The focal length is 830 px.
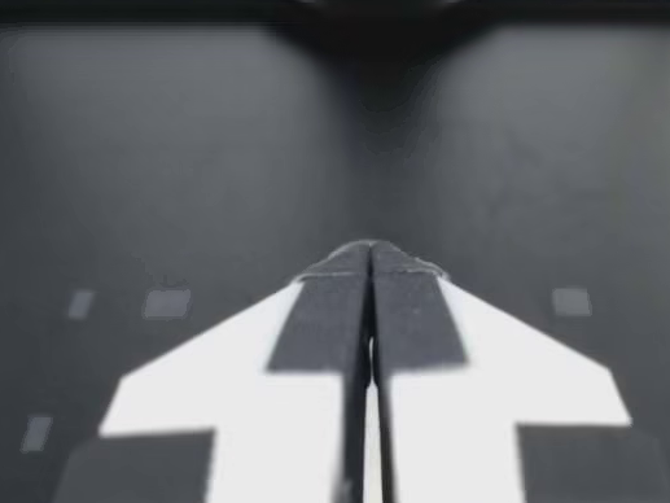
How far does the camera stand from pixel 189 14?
2.198 ft

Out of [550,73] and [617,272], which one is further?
[550,73]

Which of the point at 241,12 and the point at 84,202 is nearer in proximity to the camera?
the point at 84,202

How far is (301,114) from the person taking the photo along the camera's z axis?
1.851ft

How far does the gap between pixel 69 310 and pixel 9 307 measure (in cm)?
3.2

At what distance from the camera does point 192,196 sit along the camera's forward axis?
51.0cm

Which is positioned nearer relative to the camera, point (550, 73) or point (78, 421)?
point (78, 421)

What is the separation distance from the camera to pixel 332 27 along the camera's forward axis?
25.44 inches

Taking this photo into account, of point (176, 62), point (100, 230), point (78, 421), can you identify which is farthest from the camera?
point (176, 62)

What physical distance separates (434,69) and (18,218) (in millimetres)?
300

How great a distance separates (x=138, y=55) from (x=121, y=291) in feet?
0.806

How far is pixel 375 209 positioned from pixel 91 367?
0.597 ft

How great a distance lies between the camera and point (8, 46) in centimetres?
64.5

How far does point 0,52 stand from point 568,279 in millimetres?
458

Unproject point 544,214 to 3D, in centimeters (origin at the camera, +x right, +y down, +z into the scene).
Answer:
(12.4, -2.2, 48.3)

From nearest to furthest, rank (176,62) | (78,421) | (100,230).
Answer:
(78,421) → (100,230) → (176,62)

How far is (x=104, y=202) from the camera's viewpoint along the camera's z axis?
508mm

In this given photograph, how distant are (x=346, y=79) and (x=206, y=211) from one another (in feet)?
0.530

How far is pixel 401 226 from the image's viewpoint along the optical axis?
48.3 cm

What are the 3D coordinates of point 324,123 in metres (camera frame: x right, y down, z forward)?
(-0.007, -0.086, 0.557)

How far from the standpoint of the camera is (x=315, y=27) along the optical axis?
64.8 centimetres

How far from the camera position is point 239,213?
1.632 ft

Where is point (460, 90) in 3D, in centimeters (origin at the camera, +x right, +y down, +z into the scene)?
(8.9, -11.4, 57.8)
